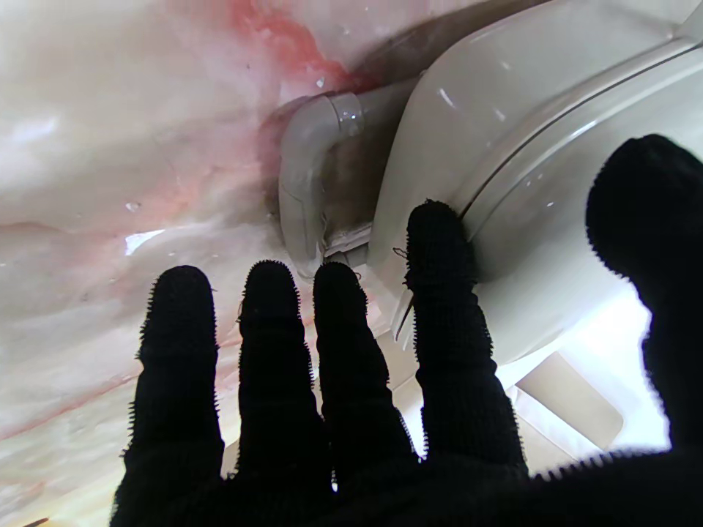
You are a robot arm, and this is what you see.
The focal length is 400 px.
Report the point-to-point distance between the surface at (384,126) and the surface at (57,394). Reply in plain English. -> That's roughly 8.9 inches.
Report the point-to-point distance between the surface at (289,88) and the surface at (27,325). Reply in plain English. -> That's roughly 5.7 inches.
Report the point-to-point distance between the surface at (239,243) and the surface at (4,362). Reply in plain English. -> That's roughly 4.5 inches.
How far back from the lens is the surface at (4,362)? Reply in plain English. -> Looks like 7.0 inches.
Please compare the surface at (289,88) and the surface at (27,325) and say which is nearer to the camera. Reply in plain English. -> The surface at (289,88), I think.
